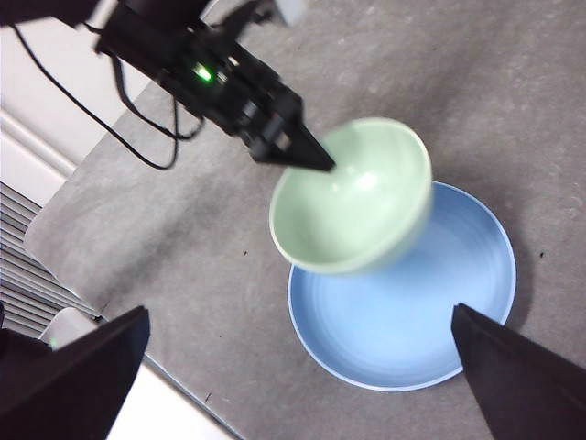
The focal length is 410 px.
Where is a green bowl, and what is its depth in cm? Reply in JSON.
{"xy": [349, 219], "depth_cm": 37.6}
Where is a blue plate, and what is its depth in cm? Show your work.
Pixel: (375, 327)
Edge pixels: (313, 356), (509, 240)
Apparent size = sqrt((509 - 313)^2 + (356 - 240)^2) = 228 px
Real size ≈ 18.6 cm
Depth = focal length * real size / apparent size = 410 * 18.6 / 228 = 33.4 cm
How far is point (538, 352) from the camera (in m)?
0.09
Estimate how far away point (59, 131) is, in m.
1.27
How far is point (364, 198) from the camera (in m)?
0.38
